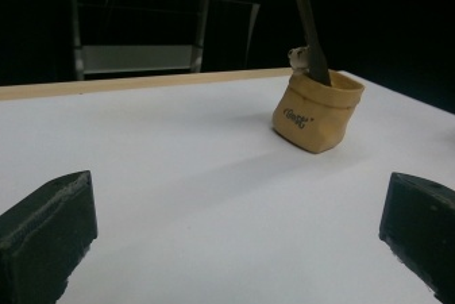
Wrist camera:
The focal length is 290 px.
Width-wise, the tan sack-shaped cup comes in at 76 millimetres.
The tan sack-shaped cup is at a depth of 306 millimetres.
